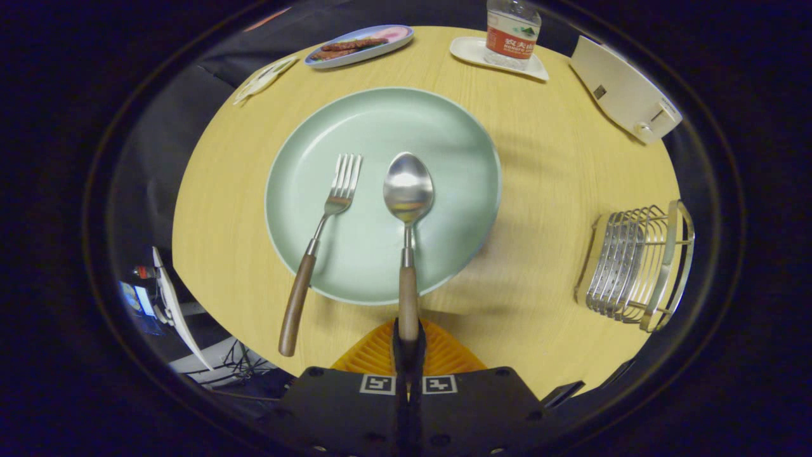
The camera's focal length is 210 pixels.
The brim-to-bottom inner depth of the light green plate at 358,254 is 20mm.
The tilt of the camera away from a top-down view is 11 deg.
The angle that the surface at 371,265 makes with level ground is 8 deg.
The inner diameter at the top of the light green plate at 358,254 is 193mm.
